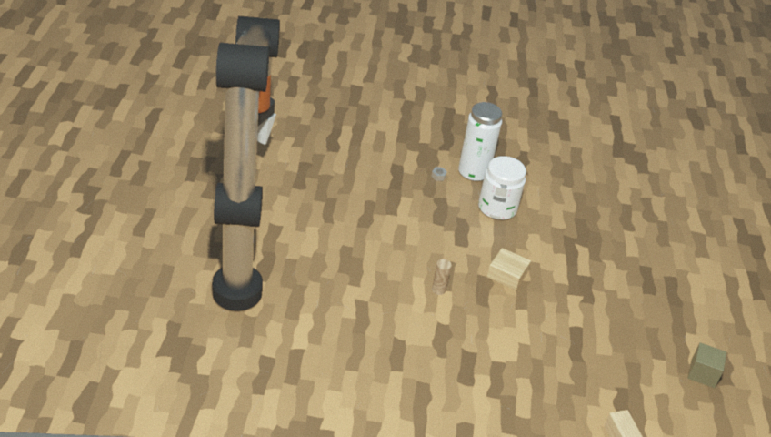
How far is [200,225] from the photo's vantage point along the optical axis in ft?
5.841

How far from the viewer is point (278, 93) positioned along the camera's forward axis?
2.104m

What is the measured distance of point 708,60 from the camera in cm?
239.7

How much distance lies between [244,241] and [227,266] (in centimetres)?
6.5

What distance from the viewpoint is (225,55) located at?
1374 mm

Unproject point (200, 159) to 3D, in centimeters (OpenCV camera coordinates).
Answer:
(-35.6, -11.3, 191.5)

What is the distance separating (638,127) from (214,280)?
1.025 meters

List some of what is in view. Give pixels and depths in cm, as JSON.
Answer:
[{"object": "cylinder", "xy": [441, 277], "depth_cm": 168.8}, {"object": "block", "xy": [508, 269], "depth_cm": 173.9}]

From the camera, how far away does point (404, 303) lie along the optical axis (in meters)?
1.693

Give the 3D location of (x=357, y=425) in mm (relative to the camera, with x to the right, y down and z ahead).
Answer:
(-42, 311, 1496)

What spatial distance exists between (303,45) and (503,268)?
80.3 cm

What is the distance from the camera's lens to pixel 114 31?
7.249 feet

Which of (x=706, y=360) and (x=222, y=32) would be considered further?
(x=222, y=32)

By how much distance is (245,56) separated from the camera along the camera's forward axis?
1.377 meters

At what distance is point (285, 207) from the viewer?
1841 mm

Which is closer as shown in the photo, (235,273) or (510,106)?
(235,273)

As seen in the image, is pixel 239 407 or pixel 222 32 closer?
pixel 239 407

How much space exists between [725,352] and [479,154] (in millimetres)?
581
